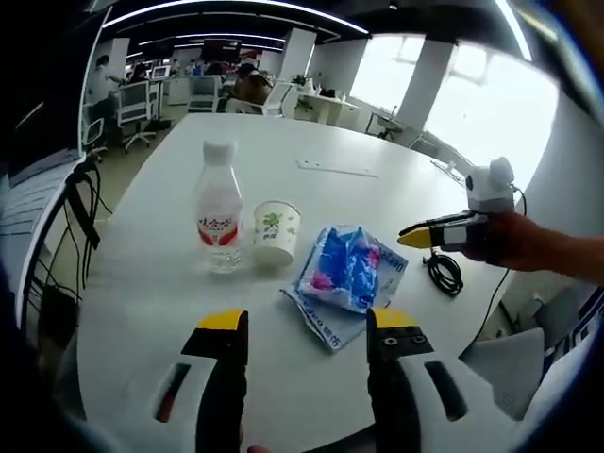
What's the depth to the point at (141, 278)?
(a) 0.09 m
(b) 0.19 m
b

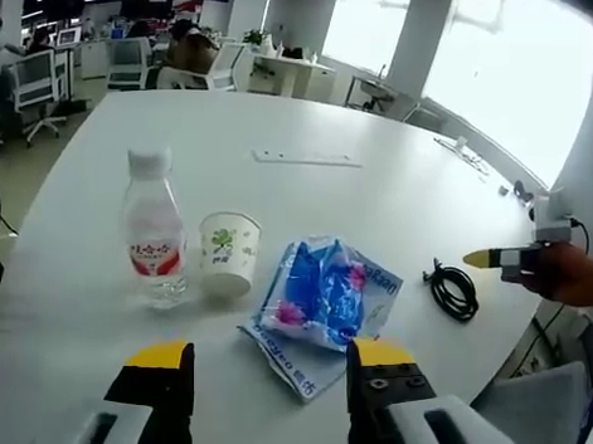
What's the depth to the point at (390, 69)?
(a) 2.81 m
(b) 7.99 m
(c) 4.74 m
a

